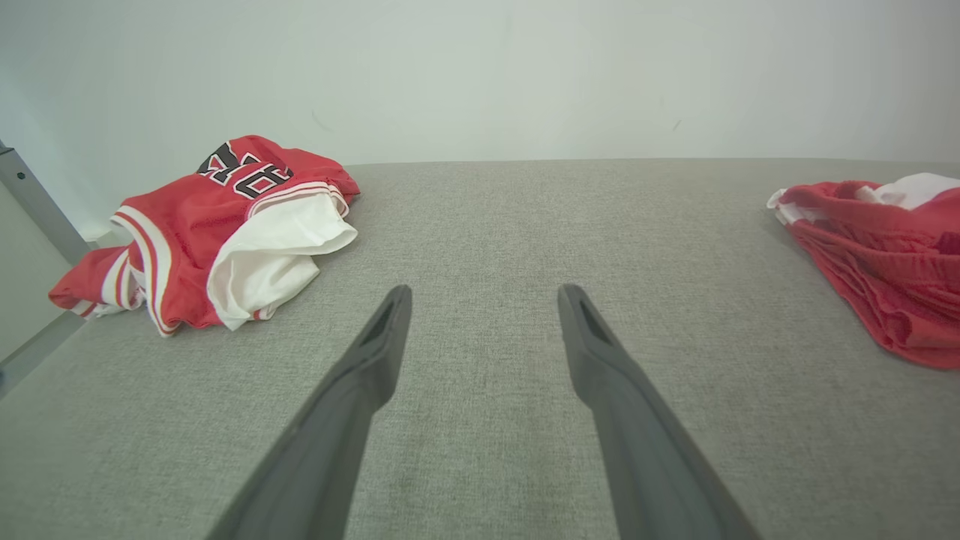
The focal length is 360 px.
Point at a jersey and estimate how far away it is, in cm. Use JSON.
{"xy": [224, 224], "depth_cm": 26.9}
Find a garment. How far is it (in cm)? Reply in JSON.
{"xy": [886, 256], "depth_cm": 19.3}
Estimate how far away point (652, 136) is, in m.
0.58
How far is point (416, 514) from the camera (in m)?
0.15
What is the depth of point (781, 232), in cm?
27.0
